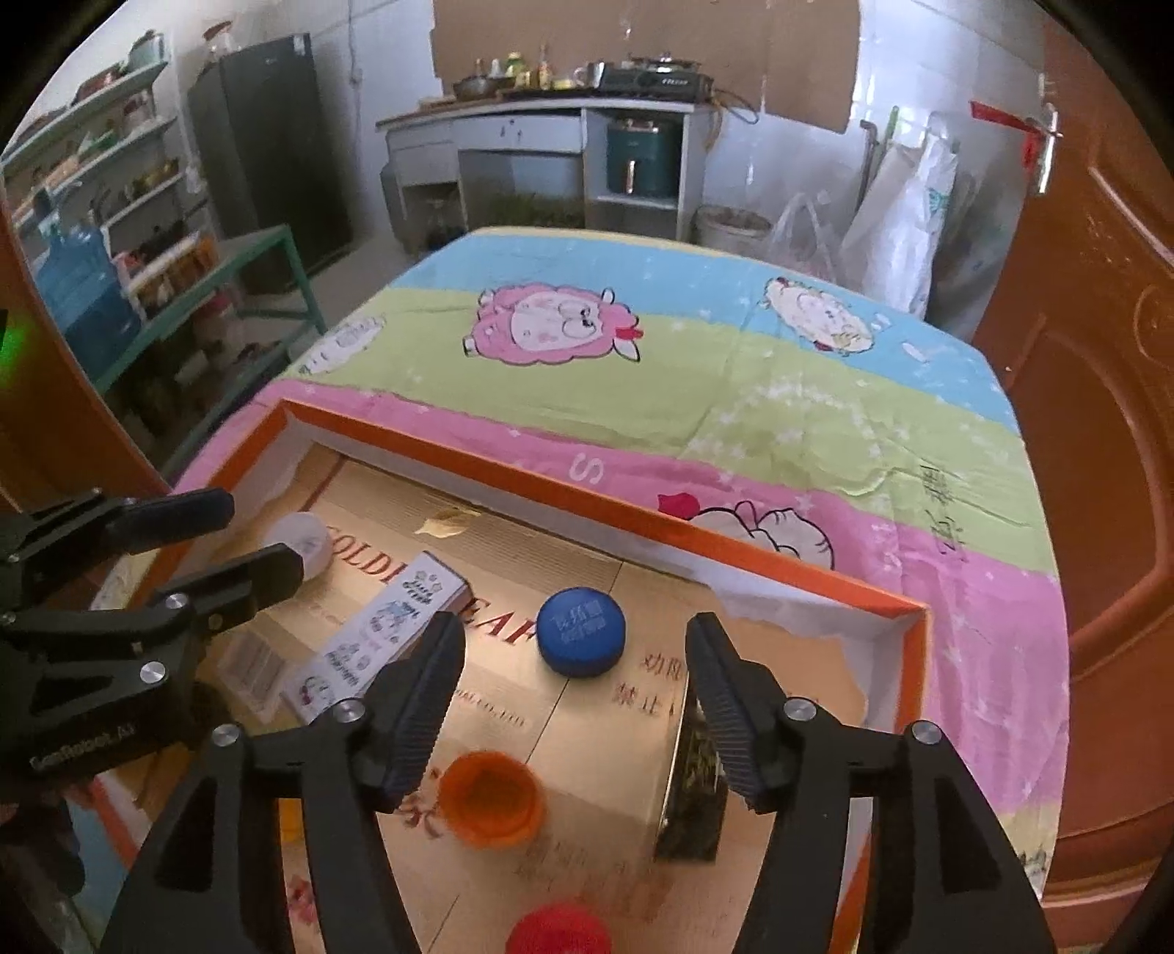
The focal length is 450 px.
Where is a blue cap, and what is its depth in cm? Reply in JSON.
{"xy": [581, 630], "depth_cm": 13.8}
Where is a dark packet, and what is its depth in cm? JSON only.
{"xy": [694, 776], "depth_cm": 10.2}
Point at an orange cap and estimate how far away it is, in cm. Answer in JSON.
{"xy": [488, 799], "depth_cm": 11.0}
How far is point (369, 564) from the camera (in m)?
0.169
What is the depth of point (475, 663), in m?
0.144
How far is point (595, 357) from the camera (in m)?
0.250
